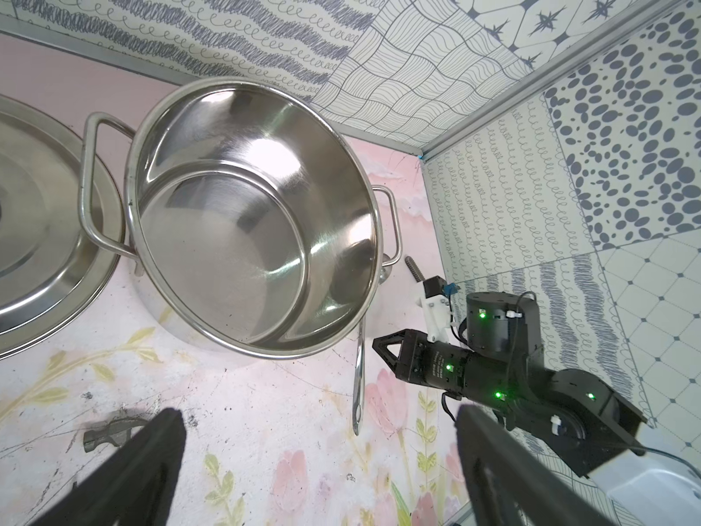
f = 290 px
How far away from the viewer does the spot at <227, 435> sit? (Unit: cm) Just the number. 35.3
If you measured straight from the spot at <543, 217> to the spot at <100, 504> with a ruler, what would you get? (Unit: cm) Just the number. 75.1
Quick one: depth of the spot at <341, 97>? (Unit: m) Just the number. 0.569
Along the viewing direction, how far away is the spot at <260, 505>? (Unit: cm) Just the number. 36.1
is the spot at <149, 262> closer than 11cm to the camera No
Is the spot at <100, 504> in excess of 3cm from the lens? Yes
